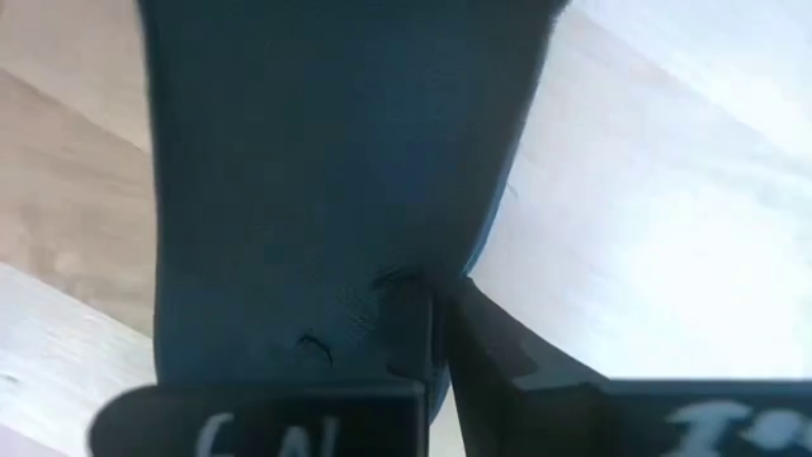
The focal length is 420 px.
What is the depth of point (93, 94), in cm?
11.2
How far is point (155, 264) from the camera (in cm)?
12.1
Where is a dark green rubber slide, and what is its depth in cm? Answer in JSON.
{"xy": [339, 105], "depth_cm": 11.4}
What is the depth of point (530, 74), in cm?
11.4
